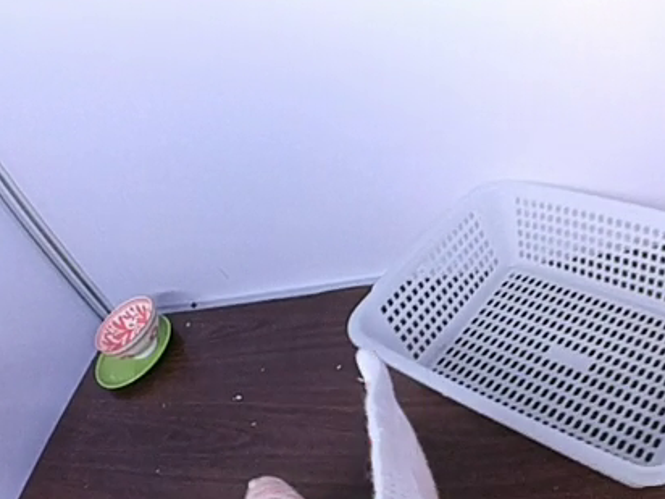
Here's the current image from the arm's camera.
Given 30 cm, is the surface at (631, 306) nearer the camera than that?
no

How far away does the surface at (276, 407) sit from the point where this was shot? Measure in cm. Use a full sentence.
In camera coordinates, the surface at (276, 407) has a depth of 62.9 cm.

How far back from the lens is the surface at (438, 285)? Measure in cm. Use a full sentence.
The surface at (438, 285) is at a depth of 59.1 cm.

